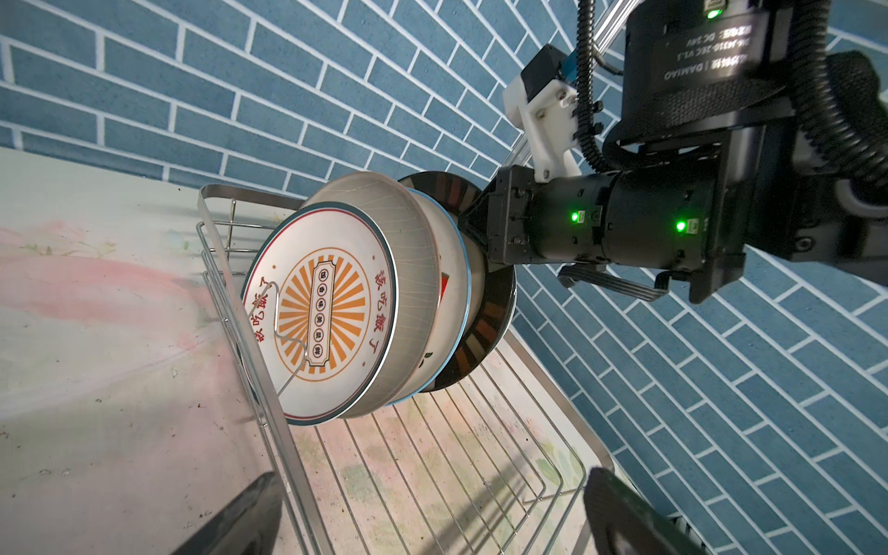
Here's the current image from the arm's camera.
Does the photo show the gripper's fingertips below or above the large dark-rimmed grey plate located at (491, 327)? The gripper's fingertips appear below the large dark-rimmed grey plate located at (491, 327) in the photo.
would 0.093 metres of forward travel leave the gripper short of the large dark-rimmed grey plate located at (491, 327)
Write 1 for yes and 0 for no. 1
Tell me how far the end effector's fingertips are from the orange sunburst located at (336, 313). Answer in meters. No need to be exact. The straight-line distance between the gripper tips and the orange sunburst located at (336, 313) is 0.20 metres.
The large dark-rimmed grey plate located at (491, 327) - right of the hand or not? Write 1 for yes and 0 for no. 1
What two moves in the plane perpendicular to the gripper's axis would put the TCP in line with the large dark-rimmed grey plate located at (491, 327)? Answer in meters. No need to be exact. In the gripper's own frame, pointing the fingers straight at the large dark-rimmed grey plate located at (491, 327) calls for a shift of 0.06 metres right and 0.07 metres down.
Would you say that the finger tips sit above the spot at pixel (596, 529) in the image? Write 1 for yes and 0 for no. 1.
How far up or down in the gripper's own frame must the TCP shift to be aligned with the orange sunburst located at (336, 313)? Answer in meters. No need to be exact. The up/down move of the end effector in its own frame that lines it up with the orange sunburst located at (336, 313) is 0.04 metres down.
